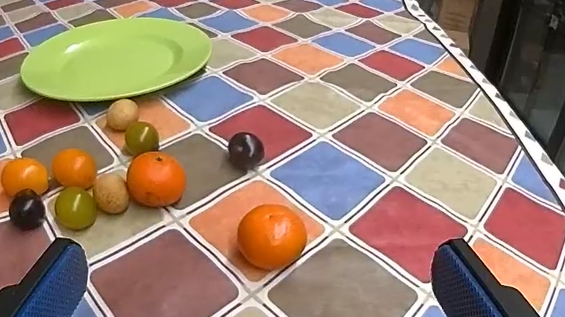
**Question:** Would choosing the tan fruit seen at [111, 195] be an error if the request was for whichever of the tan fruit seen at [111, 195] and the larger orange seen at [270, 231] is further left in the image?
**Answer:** no

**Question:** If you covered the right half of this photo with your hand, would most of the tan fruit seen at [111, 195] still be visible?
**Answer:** yes

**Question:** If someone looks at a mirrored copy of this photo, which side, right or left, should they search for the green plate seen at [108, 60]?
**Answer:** right

